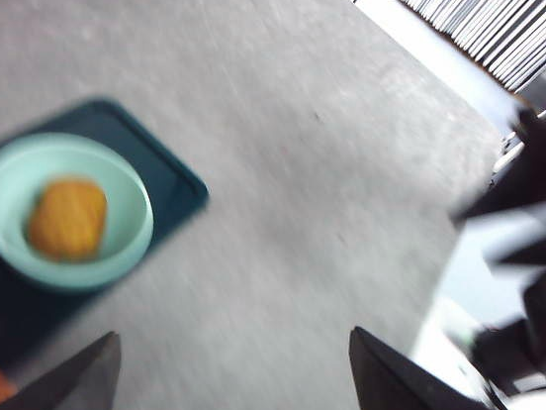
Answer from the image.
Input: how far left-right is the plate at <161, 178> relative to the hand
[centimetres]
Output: Left 7.8 centimetres.
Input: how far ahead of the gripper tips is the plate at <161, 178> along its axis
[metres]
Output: 0.346 metres.
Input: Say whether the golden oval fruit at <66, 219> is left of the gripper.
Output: Yes.
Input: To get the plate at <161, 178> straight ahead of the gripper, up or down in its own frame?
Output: Down.
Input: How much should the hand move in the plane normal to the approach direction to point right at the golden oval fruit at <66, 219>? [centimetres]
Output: Left 13.1 centimetres, down 3.9 centimetres.
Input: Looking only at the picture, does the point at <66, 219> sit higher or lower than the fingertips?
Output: Higher.
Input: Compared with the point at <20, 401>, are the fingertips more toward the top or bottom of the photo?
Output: Top.
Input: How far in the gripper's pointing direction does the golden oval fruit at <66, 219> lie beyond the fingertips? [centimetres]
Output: 22.1 centimetres.
